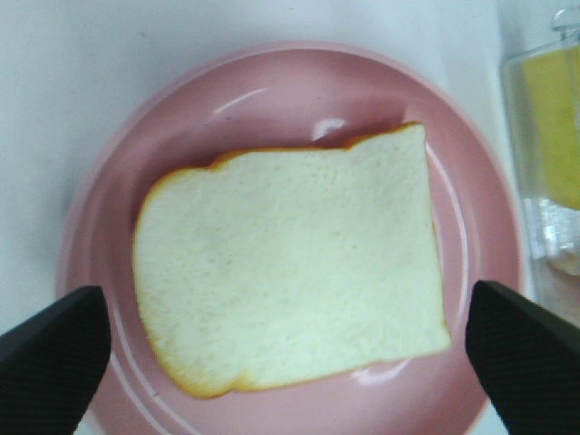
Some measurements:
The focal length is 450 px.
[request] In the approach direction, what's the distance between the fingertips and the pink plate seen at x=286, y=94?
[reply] 96 mm along the approach axis.
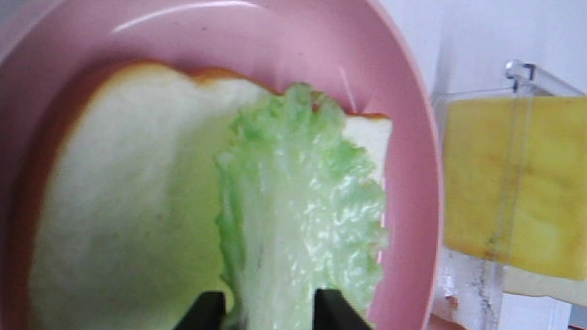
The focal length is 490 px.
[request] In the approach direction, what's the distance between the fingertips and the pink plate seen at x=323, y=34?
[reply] 80 mm along the approach axis.
